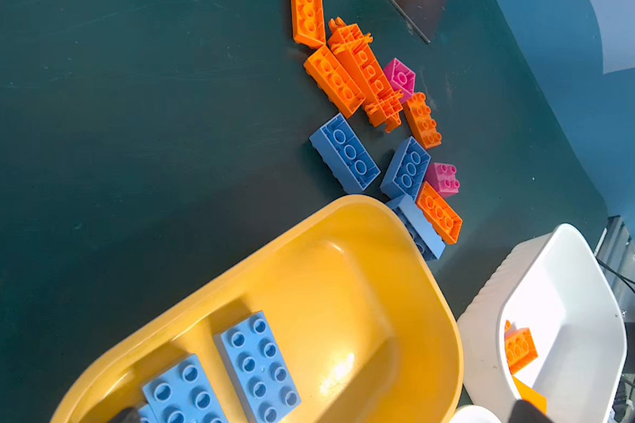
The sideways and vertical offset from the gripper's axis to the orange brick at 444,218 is 5.3 inches right and 3.6 inches down.
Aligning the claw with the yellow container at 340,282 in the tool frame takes 0.7 inches right and 3.9 inches down.
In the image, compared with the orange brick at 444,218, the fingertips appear lower.
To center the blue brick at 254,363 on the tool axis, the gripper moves 1.6 inches left and 3.7 inches down.
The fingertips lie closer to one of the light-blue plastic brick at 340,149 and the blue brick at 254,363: the blue brick.
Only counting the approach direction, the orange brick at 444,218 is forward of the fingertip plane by 11.1 inches.
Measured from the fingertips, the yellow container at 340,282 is 8.3 inches away.
